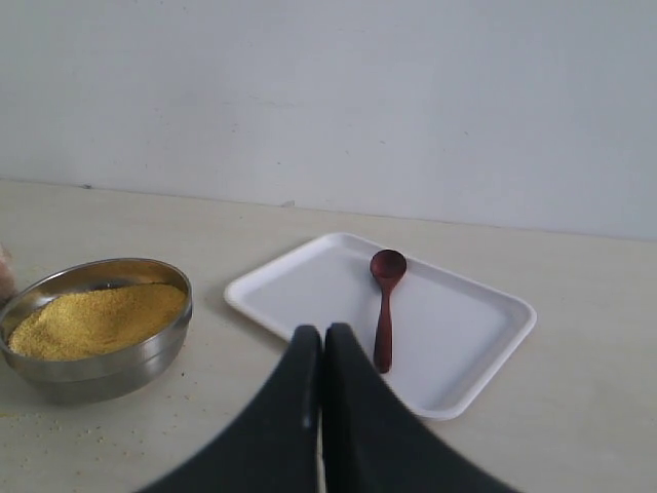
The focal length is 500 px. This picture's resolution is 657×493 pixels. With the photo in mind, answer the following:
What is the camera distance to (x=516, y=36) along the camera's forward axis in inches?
22.09

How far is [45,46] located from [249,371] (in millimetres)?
574

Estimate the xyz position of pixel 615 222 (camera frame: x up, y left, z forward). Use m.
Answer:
(0.004, -0.358, 0.632)

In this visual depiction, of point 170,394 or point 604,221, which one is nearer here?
point 170,394

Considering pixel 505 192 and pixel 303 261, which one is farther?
pixel 505 192

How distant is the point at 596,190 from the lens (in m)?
0.62

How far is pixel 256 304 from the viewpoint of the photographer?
1.668 feet

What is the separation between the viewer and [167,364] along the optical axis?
15.52 inches

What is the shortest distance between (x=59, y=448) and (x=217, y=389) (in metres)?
0.11

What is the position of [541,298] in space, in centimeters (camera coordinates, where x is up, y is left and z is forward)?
(-7.5, -22.1, 52.3)

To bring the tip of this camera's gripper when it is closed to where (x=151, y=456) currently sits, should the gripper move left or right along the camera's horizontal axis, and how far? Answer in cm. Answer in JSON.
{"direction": "left", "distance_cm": 11.9}

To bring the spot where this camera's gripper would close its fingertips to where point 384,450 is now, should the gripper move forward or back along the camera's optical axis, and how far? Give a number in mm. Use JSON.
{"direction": "back", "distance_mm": 51}

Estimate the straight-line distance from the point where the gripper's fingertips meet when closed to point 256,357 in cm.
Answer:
33.5

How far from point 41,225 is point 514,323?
599 millimetres

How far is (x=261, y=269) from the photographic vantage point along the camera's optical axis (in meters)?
0.55

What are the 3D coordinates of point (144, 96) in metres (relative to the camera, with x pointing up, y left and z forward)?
(0.181, 0.255, 0.712)

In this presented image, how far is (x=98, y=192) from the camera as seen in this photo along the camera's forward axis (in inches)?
31.06

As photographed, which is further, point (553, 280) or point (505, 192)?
point (505, 192)

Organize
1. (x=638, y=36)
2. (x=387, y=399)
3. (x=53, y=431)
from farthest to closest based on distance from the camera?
1. (x=638, y=36)
2. (x=53, y=431)
3. (x=387, y=399)

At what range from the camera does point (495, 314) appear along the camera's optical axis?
1.626ft

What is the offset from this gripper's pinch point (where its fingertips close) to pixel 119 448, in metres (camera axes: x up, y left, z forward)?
(-0.123, 0.143, 0.234)

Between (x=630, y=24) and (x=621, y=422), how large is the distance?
39.8 cm

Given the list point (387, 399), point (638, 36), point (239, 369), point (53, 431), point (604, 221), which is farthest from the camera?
point (604, 221)

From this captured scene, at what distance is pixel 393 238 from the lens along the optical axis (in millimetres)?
646

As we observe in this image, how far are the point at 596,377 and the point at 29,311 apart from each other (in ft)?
1.52

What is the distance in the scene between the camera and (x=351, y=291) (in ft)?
1.75

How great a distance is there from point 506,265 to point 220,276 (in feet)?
1.07
